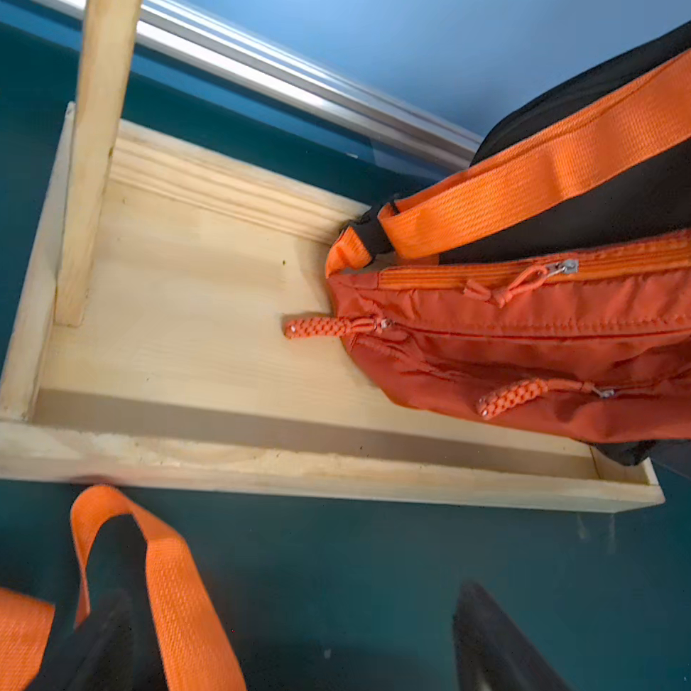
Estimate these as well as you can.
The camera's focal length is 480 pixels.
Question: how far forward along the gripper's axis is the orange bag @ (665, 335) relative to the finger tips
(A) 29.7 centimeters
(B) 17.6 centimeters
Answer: B

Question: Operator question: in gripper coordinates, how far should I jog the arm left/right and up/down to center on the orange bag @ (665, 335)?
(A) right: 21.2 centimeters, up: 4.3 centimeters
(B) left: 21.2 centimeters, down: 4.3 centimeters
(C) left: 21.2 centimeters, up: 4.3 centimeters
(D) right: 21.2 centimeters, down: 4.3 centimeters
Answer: D

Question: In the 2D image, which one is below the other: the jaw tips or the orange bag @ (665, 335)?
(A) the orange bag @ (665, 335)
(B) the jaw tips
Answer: B

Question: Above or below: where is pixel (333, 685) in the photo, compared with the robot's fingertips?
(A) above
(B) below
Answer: B

